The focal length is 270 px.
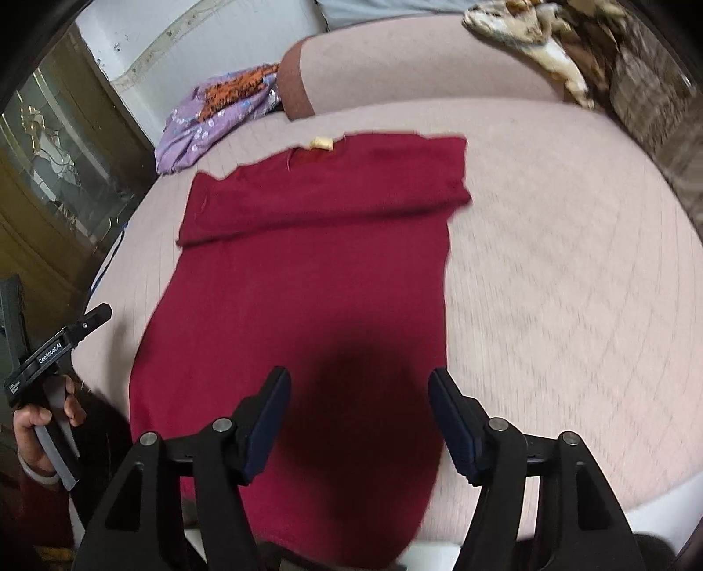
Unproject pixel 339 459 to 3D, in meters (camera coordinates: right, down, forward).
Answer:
(-0.011, 0.104, 0.155)

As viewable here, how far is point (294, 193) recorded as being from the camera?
30.4 cm

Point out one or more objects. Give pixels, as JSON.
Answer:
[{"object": "glass cabinet", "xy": [58, 168]}]

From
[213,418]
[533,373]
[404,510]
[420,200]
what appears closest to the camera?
[404,510]

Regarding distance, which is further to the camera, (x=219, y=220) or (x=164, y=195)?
(x=164, y=195)

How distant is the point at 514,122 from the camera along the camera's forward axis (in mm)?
317

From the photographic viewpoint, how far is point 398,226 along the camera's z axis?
246 mm

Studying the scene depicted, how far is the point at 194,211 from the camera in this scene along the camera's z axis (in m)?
0.327

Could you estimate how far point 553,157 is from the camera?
0.255 m

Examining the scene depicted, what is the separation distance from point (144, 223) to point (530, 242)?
0.768m

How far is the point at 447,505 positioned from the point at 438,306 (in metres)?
0.143

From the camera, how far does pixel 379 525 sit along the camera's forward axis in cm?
12.6

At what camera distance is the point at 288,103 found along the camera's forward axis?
53.6 cm

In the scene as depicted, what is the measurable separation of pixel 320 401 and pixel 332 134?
445 mm

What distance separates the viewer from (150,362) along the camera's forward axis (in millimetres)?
248

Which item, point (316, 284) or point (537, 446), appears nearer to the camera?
point (537, 446)

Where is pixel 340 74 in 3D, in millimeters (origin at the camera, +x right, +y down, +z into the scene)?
(-37, -515, 453)

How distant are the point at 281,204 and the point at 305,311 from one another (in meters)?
0.151
